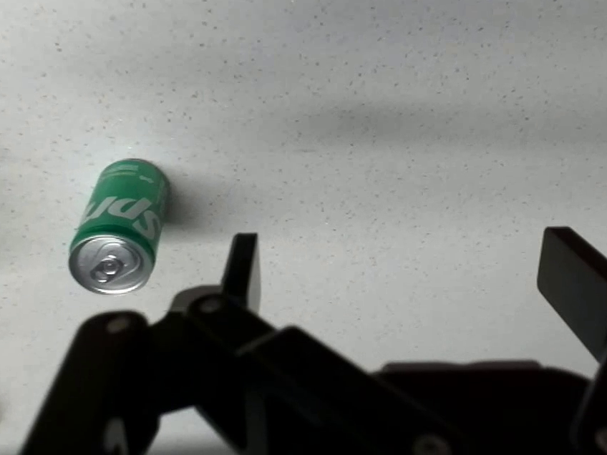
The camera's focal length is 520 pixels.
From this photo, how wide is the can? No need to be exact. Don't use digits.

Six centimetres.

Tell me the distance from the viewpoint to the can. No need to be exact. Don't use digits.

Thirty-four centimetres.

